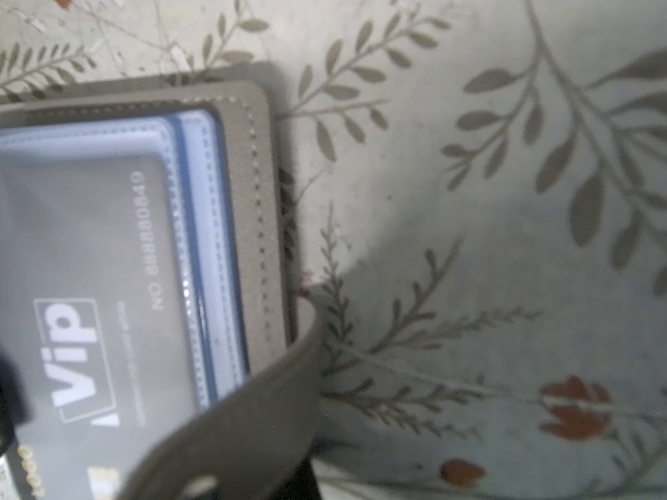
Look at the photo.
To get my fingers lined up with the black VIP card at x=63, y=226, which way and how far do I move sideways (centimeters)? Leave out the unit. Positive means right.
-4.3
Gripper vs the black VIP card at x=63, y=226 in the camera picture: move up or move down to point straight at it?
up
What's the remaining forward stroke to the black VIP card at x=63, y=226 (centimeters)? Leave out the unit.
1.5
